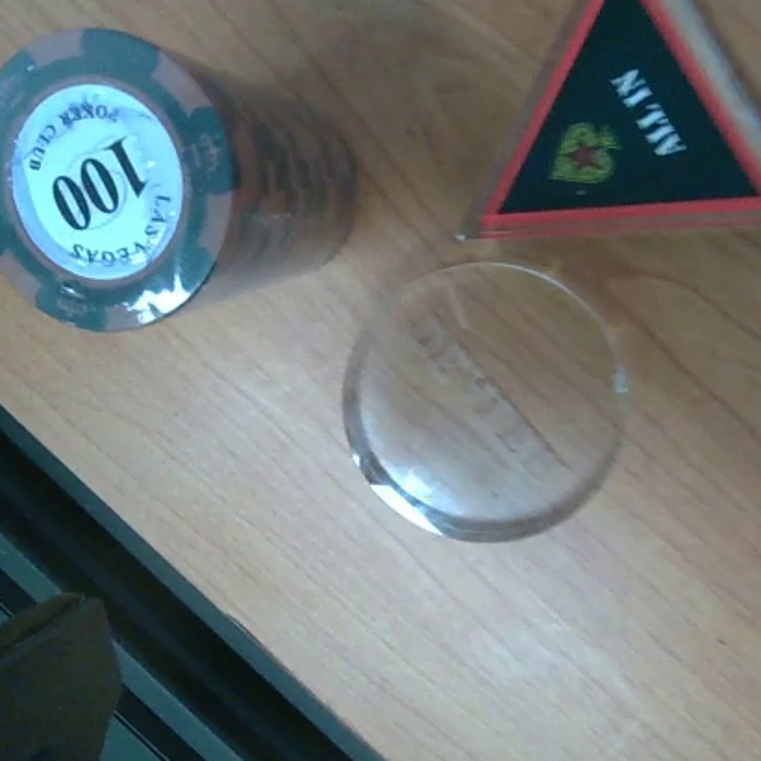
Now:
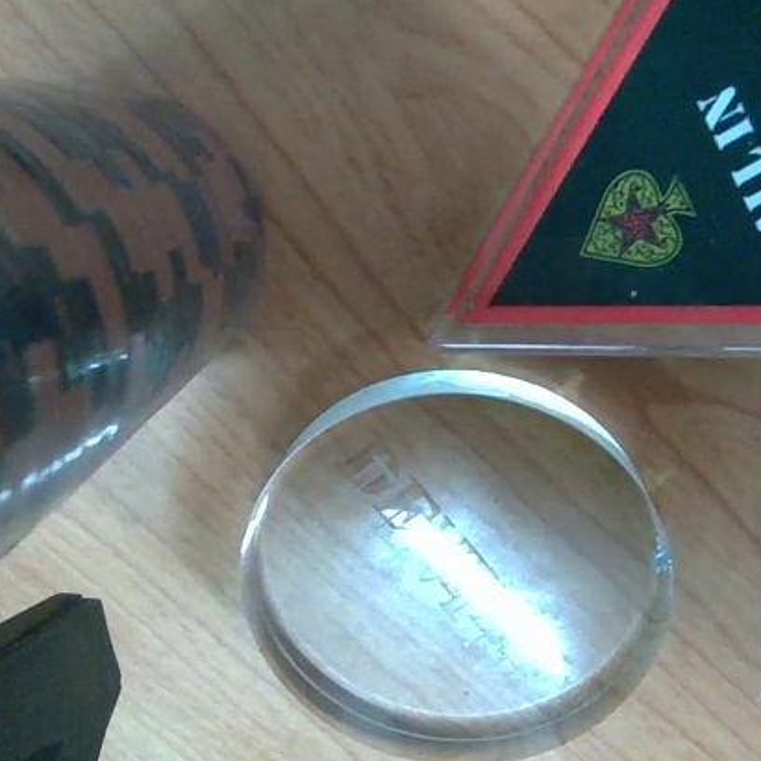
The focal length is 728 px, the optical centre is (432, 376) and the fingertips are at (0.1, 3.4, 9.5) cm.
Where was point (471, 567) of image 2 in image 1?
[496, 398]
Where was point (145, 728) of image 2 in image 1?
[271, 545]
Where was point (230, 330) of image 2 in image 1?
[336, 242]
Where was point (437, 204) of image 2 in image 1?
[462, 156]
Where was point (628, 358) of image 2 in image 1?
[589, 245]
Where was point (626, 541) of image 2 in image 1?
[598, 372]
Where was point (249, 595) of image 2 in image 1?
[348, 422]
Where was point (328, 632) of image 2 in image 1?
[400, 452]
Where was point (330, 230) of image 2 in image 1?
[397, 176]
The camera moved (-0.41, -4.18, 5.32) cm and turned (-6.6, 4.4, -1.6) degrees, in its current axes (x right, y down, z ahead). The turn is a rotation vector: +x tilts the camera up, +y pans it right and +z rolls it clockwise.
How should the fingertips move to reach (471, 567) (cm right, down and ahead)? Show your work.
Match in image 1: (496, 398)
Lens distortion: small
With the camera's turn undone = (496, 398) rotated by (6.6, -4.4, 1.6) degrees = (441, 315)
Shift in y = 315 - 567 = -252 px
Pixels from centre = 315 - 376 = -61 px
Depth = (focal length · move down - pixels from centre · move ahead) / shift = (728 · (-4.18) - (-61) · 5.32) / (-252) = (-3043.04 - (-324.52)) / (-252) = -2718.52 / (-252) = 10.8 cm
Right of the camera = (x - centre x) · depth / focal length = (471 - 432) · 10.8 / 728 = 0.6 cm
Down from the camera = (y - centre y) · depth / focal length = (567 - 376) · 10.8 / 728 = 2.8 cm
From the fingertips = (right, down, depth) - fingertips = (0.6, 2.8, 10.8) - (0.1, 3.4, 9.5) = (0.5, -0.6, 1.3) cm
Would the fingertips close on that exact spot? maybe
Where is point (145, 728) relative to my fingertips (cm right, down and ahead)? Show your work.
Match in image 1: (271, 545)
Lens distortion: small
With the camera's turn undone = (271, 545) rotated by (6.6, -4.4, 1.6) degrees = (211, 456)
Shift in y = 456 - 728 = -272 px
Pixels from centre = 456 - 376 = 80 px
Depth = (focal length · move down - pixels from centre · move ahead) / shift = (728 · (-4.18) - 80 · 5.32) / (-272) = (-3043.04 - 425.6) / (-272) = -3468.64 / (-272) = 12.8 cm
Right of the camera = (x - centre x) · depth / focal length = (145 - 432) · 12.8 / 728 = -5.0 cm
Down from the camera = (y - centre y) · depth / focal length = (728 - 376) · 12.8 / 728 = 6.2 cm
From the fingertips = (right, down, depth) - fingertips = (-5.0, 6.2, 12.8) - (0.1, 3.4, 9.5) = (-5.1, 2.8, 3.3) cm
Would the fingertips close on that exact spot? no
